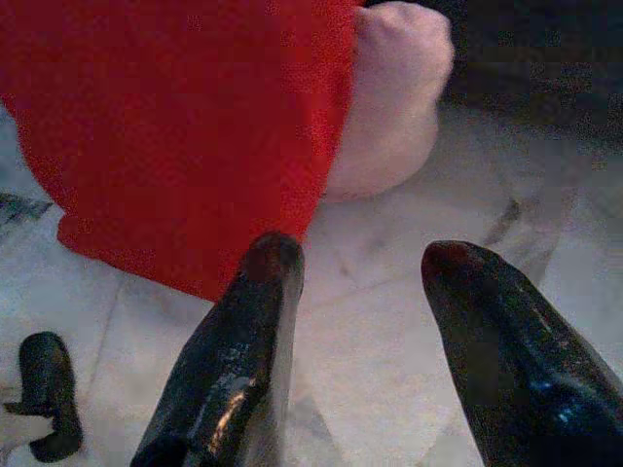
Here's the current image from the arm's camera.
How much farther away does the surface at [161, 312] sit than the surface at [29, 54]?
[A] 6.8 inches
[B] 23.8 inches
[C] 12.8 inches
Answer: [C]
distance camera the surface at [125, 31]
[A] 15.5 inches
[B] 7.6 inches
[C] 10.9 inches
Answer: [C]
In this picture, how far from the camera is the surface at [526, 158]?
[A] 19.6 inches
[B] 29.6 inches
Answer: [B]
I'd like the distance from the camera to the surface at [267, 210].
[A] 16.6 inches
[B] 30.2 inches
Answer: [A]
